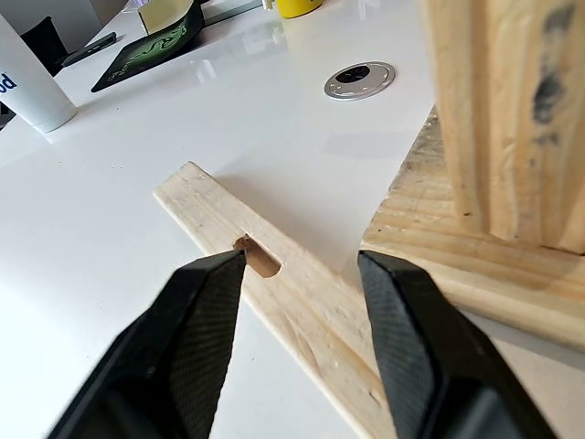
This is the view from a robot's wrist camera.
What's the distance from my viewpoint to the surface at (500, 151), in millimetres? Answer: I'd say 76 mm.
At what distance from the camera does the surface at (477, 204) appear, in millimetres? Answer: Roughly 94 mm from the viewpoint.
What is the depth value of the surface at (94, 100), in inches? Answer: I'd say 17.5 in.
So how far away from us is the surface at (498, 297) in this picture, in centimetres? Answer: It's 8.8 cm away.
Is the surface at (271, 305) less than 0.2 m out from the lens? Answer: yes
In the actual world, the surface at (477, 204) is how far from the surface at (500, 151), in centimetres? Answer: 2.2 cm or so.
